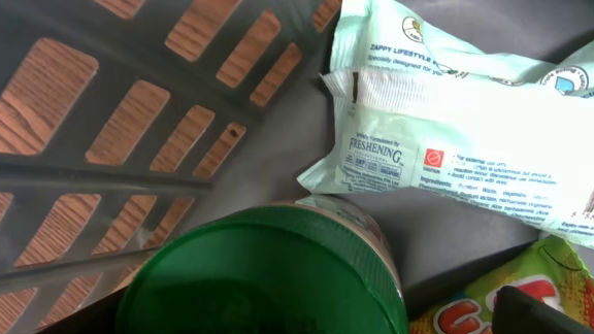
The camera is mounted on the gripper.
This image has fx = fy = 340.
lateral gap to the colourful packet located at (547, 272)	Right by 0.078 meters
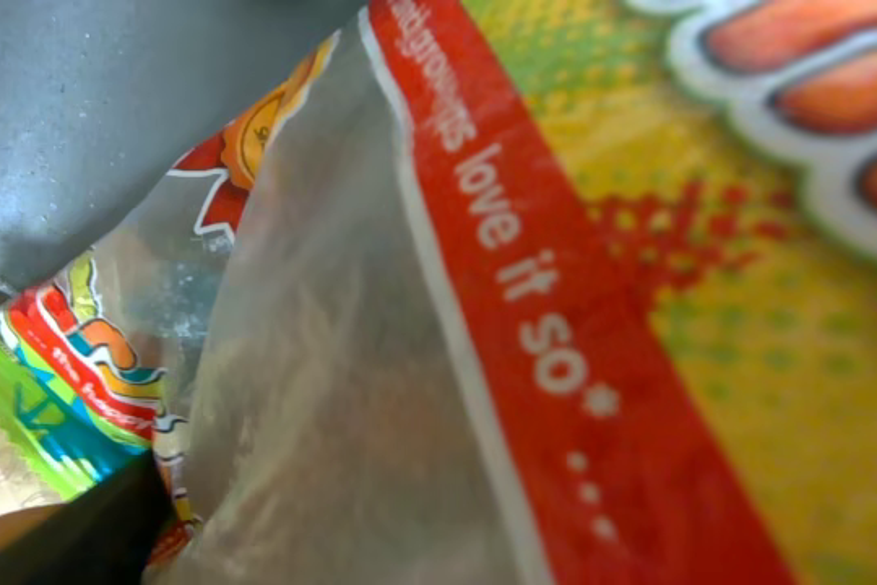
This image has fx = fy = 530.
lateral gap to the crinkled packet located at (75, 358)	Left by 0.050 meters
